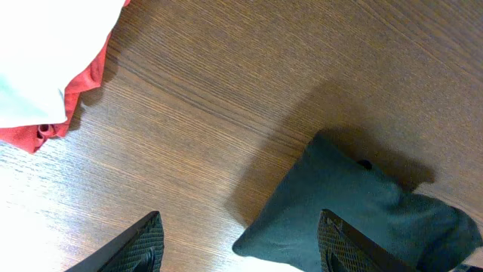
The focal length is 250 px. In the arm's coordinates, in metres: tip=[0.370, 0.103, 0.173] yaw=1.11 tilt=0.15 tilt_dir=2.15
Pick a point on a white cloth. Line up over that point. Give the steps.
White cloth: at (54, 30)
Spot straight below the gripper: (228, 113)
Gap right in the picture ≈ -0.141 m
Gap up in the picture ≈ 0.079 m
Picture right, in the arm's axes = (cos(yaw), sin(yaw)) = (cos(1.11), sin(1.11)) = (0.445, 0.896)
Picture up, in the arm's axes = (-sin(yaw), cos(yaw)) = (-0.896, 0.445)
Move = gap right * picture right + gap up * picture up = -0.141 * (0.445, 0.896) + 0.079 * (-0.896, 0.445) = (-0.134, -0.091) m
Target = tip + move = (0.370, 0.103) + (-0.134, -0.091) = (0.236, 0.012) m
Distance to move = sqrt((-0.134)^2 + (-0.091)^2) = 0.162 m
Lined up to begin with (within 0.02 m)? 0.162 >= 0.02, so no
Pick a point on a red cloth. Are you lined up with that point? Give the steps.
Red cloth: at (27, 137)
Spot straight below the gripper: (228, 113)
Gap right in the picture ≈ -0.191 m
Gap up in the picture ≈ -0.014 m
Picture right, in the arm's axes = (cos(yaw), sin(yaw)) = (cos(1.11), sin(1.11)) = (0.445, 0.896)
Picture up, in the arm's axes = (-sin(yaw), cos(yaw)) = (-0.896, 0.445)
Move = gap right * picture right + gap up * picture up = -0.191 * (0.445, 0.896) + (-0.014) * (-0.896, 0.445) = (-0.072, -0.177) m
Target = tip + move = (0.370, 0.103) + (-0.072, -0.177) = (0.298, -0.074) m
Distance to move = sqrt((-0.072)^2 + (-0.177)^2) = 0.191 m
Lined up (within 0.02 m)? 0.191 >= 0.02, so no
